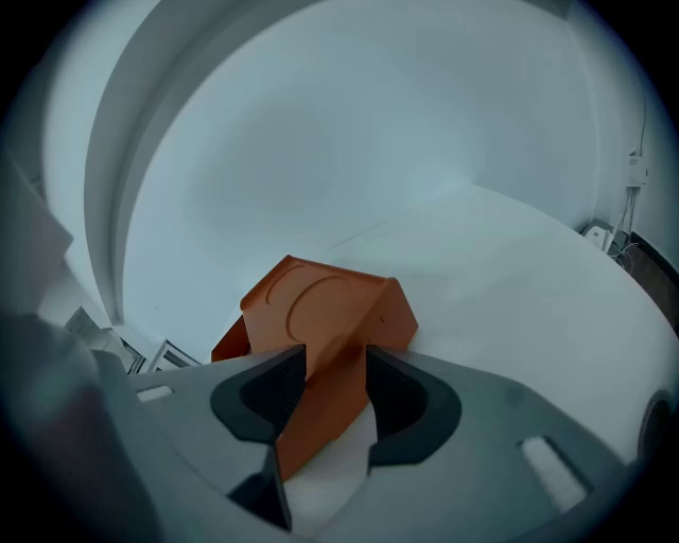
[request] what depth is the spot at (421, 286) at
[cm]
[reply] 19.9 cm.
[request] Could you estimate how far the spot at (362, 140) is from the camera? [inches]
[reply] 10.6 in.
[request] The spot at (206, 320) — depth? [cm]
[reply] 64.5 cm.
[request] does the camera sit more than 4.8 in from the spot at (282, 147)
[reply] Yes.
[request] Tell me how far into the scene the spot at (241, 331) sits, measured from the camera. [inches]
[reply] 10.2 in.
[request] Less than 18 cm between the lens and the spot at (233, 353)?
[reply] No.
